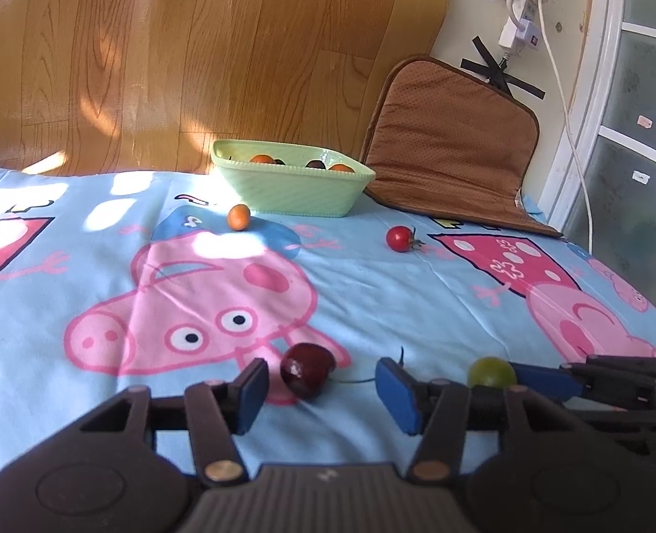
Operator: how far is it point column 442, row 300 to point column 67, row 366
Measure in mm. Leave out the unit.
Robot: 258
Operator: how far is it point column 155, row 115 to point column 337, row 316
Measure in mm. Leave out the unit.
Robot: 405
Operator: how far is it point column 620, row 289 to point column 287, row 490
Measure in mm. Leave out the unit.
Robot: 579
